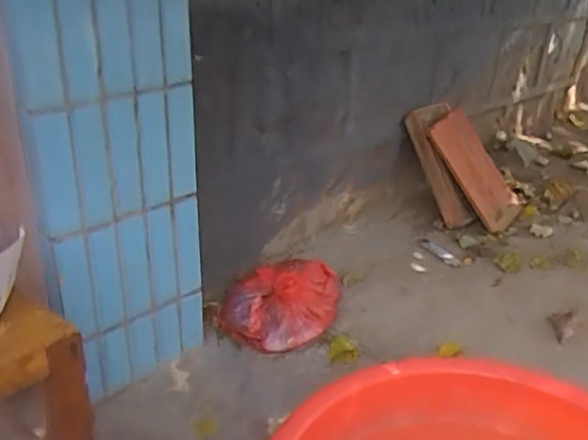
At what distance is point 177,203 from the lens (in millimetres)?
1055

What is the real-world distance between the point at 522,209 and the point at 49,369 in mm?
1338

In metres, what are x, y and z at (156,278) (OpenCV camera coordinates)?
(-0.246, 0.105, 1.084)

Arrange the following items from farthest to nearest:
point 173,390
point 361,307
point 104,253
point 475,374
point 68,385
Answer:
point 361,307 > point 173,390 > point 104,253 > point 475,374 > point 68,385

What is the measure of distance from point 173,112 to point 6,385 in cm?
53.2

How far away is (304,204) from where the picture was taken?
1.433m

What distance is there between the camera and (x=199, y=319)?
1166 millimetres

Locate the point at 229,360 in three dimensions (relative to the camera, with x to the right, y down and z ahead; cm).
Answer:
(-12.5, 27.1, 116.9)

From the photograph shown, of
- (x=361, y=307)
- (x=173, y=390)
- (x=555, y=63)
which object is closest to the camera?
(x=173, y=390)

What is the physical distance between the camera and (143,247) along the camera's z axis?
3.444 feet

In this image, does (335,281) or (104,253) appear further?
(335,281)

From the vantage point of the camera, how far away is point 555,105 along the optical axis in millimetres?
2071

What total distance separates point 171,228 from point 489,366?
573 mm

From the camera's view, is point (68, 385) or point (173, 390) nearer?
point (68, 385)

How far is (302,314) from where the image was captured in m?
1.227

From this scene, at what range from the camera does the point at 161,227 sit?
1060 millimetres

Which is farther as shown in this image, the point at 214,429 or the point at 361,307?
the point at 361,307

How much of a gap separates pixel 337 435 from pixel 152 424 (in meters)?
0.394

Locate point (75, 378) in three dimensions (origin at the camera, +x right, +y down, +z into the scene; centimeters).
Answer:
(-24.4, 17.7, 67.4)

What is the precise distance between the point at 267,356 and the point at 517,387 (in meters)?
0.498

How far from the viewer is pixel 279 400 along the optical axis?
1121mm

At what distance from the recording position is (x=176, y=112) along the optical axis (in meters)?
1.015

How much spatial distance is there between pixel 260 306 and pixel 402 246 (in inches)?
17.25
